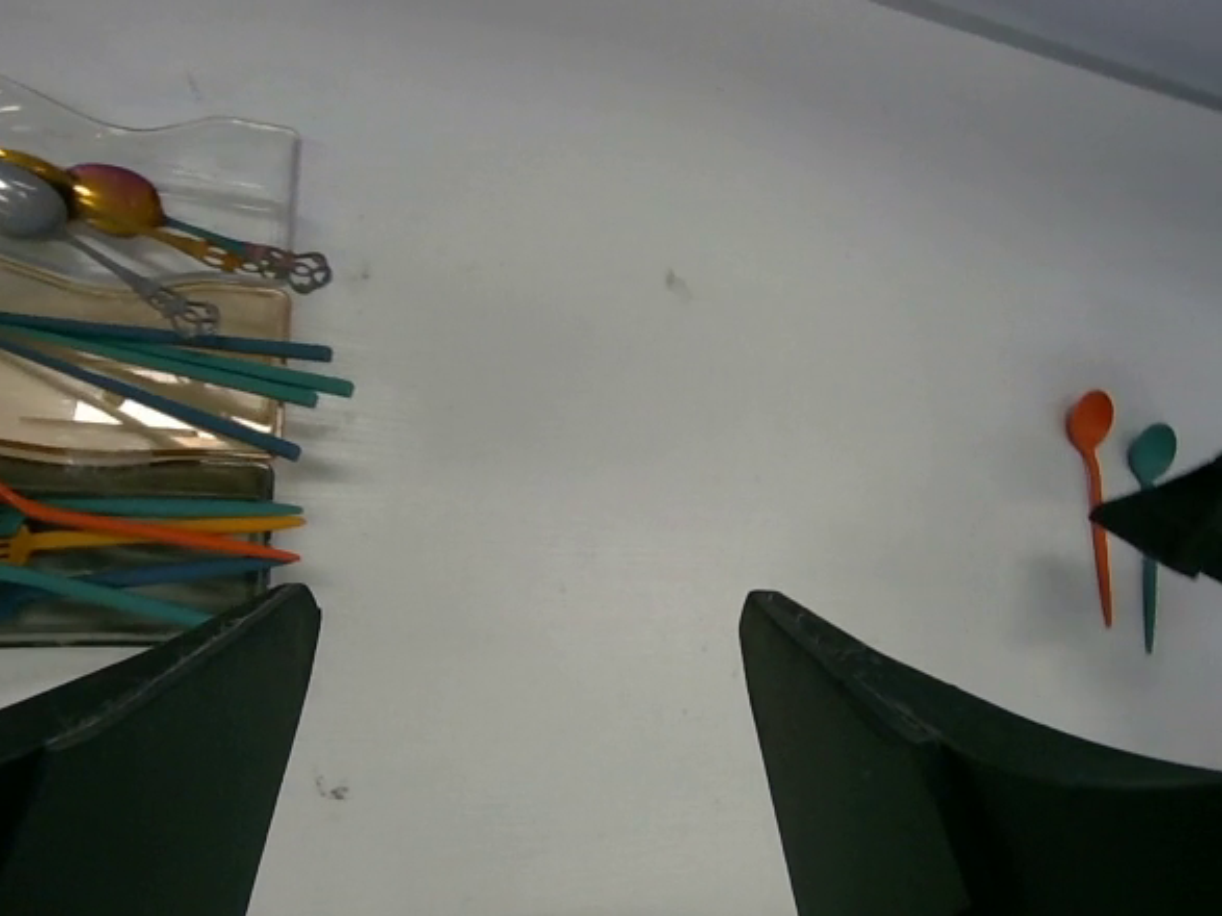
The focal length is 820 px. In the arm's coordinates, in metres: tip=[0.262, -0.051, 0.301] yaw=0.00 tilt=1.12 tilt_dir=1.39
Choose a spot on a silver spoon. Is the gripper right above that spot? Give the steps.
Silver spoon: pixel (9, 198)
Where the gripper would land: (353, 650)
Gap right in the image ≈ -0.174 m
Gap up in the image ≈ 0.207 m
Image right, in the arm's axes = (cos(yaw), sin(yaw)) = (cos(0.00), sin(0.00)) = (1.000, 0.000)
Image up, in the arm's axes = (-sin(yaw), cos(yaw)) = (0.000, 1.000)
Move = gap right × image right + gap up × image up = -0.174 × (1.000, 0.000) + 0.207 × (0.000, 1.000) = (-0.174, 0.207) m
Target = tip + move = (0.262, -0.051) + (-0.174, 0.207) = (0.088, 0.156) m
Length of the move = √((-0.174)² + 0.207²) = 0.270 m
Lined up (within 0.02 m)? 0.270 ≥ 0.02, so no
